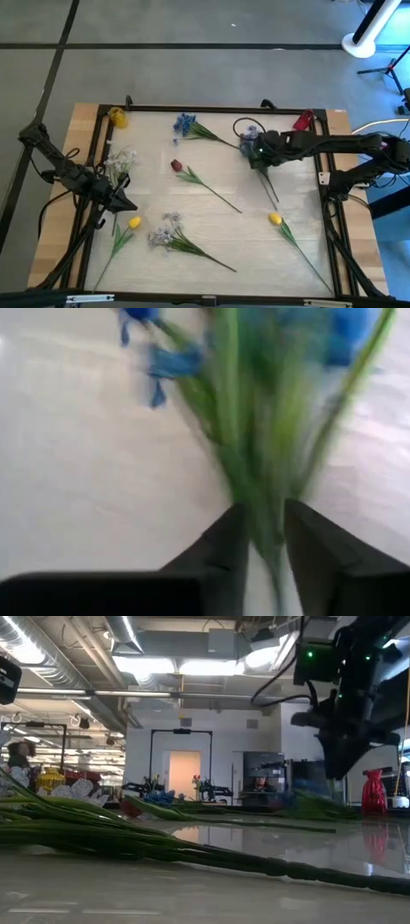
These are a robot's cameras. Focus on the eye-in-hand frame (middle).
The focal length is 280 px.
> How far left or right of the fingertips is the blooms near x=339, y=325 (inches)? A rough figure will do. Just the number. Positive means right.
2
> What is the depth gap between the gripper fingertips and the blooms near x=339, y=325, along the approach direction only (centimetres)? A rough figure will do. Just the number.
9
